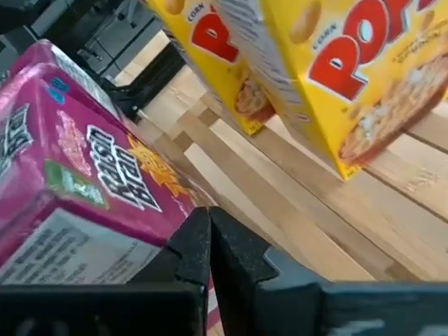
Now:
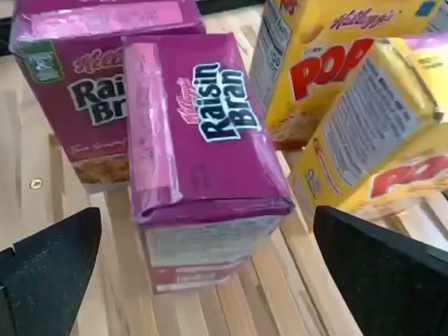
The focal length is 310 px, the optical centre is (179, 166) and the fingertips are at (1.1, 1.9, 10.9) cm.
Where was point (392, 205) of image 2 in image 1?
[404, 90]
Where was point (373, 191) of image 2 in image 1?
[339, 91]
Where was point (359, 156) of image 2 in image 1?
[270, 69]
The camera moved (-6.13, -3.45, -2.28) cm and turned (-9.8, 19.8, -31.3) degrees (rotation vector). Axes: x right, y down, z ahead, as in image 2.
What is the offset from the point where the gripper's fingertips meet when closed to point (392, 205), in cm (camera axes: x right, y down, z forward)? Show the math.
In image 1: (404, 90)
Lens distortion: small
Corrected for the turn = (404, 90) rotated by (9.8, -19.8, 31.3) degrees = (294, 137)
Disparity in x = 294 − 392 = -98 px
Pixels from centre = 294 − 179 = 115 px
Depth = (focal length × move right − pixels from centre × move ahead) / disparity = (310 × (-6.13) − 115 × (-2.28)) / (-98) = (-1900.3 − (-262.2)) / (-98) = -1638.1 / (-98) = 16.7 cm
Right of the camera = (x − centre x) × depth / focal length = (392 − 179) × 16.7 / 310 = 11.5 cm
Down from the camera = (y − centre y) × depth / focal length = (205 − 166) × 16.7 / 310 = 2.1 cm
Offset = (right, down, depth) − fingertips = (11.5, 2.1, 16.7) − (1.1, 1.9, 10.9) = (10.4, 0.2, 5.8) cm
Between the fingers? no
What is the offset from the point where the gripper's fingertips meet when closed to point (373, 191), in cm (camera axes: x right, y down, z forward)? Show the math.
In image 1: (339, 91)
Lens distortion: small
Corrected for the turn = (339, 91) rotated by (9.8, -19.8, 31.3) degrees = (254, 108)
Disparity in x = 254 − 373 = -119 px
Pixels from centre = 254 − 179 = 75 px
Depth = (focal length × move right − pixels from centre × move ahead) / disparity = (310 × (-6.13) − 75 × (-2.28)) / (-119) = (-1900.3 − (-171)) / (-119) = -1729.3 / (-119) = 14.5 cm
Right of the camera = (x − centre x) × depth / focal length = (373 − 179) × 14.5 / 310 = 9.1 cm
Down from the camera = (y − centre y) × depth / focal length = (191 − 166) × 14.5 / 310 = 1.2 cm
Offset = (right, down, depth) − fingertips = (9.1, 1.2, 14.5) − (1.1, 1.9, 10.9) = (8.0, -0.7, 3.6) cm
Between the fingers? no
